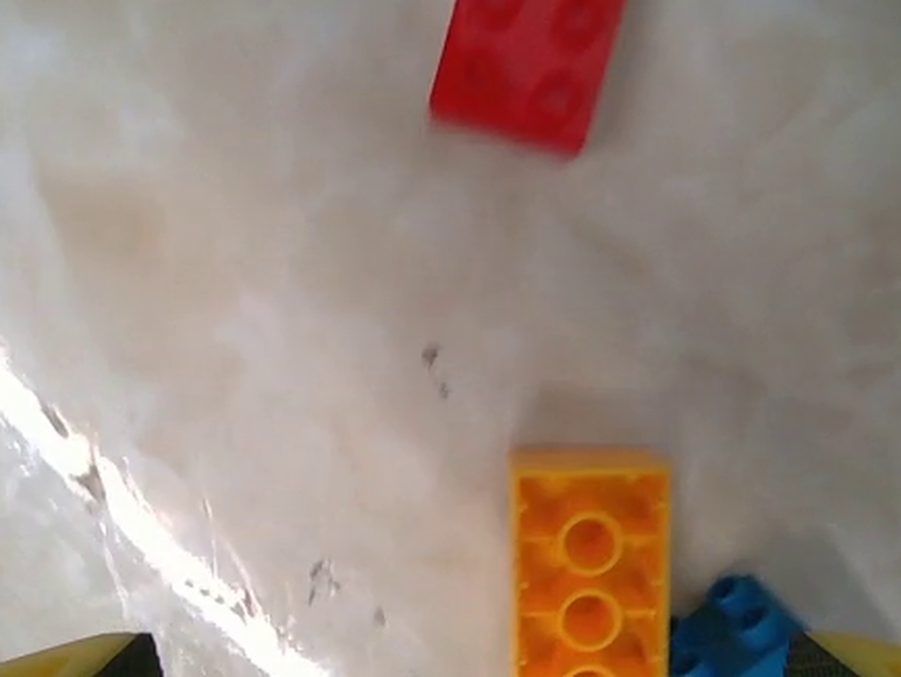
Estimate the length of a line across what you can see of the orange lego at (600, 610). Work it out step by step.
Real size: about 3.1 cm
Opposite edges: (513, 610), (667, 610)
Size in the image = 667 - 513 = 154 px
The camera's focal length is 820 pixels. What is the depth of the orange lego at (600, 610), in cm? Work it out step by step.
Depth = focal length * real size / size in the image = 820 * 3.1 / 154 = 16.5 cm
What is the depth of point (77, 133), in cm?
17.5
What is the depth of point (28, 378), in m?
0.18
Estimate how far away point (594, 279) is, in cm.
18.1
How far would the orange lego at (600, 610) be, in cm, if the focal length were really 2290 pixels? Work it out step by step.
Depth = focal length * real size / size in the image = 2290 * 3.1 / 154 = 46.1 cm
